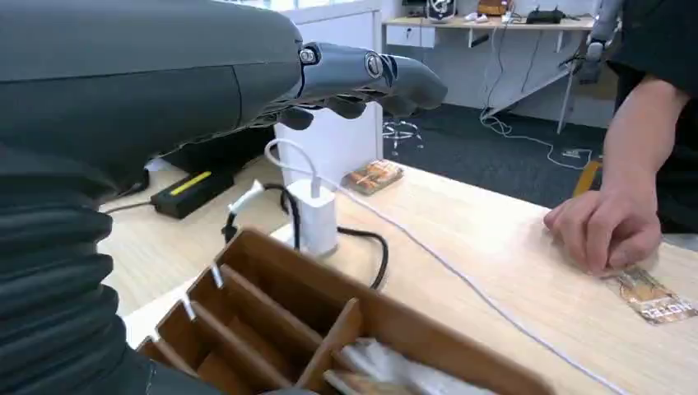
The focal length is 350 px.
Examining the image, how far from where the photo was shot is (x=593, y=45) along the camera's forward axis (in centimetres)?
135.0

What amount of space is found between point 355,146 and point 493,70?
1.839 metres

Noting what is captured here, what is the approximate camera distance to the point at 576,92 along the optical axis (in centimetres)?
187.4

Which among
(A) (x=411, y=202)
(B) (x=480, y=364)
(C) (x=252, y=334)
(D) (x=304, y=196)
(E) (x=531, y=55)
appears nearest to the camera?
(B) (x=480, y=364)

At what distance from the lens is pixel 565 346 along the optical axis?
0.921ft

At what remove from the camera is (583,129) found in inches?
76.73

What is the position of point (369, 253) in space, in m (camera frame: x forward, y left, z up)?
(0.388, -0.017, -0.059)

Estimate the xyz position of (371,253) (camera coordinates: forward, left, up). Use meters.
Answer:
(0.388, -0.019, -0.060)

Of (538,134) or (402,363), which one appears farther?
(538,134)

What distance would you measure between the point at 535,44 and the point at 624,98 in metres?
1.522

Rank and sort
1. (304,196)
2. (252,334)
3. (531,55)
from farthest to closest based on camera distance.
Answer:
1. (531,55)
2. (304,196)
3. (252,334)

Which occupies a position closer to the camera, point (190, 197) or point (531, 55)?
point (190, 197)

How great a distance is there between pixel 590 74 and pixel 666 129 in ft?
3.772

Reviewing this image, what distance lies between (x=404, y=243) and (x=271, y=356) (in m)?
0.215

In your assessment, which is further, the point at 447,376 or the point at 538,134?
the point at 538,134

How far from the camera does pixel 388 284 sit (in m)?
0.347

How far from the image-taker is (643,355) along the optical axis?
271 mm

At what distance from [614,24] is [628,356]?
4.848ft

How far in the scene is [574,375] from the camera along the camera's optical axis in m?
0.260

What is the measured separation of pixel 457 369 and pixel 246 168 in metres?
0.496

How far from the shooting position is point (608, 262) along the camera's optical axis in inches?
13.63

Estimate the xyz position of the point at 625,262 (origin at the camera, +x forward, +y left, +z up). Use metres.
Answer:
(0.339, -0.263, -0.061)

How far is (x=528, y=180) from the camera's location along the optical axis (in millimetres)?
1597
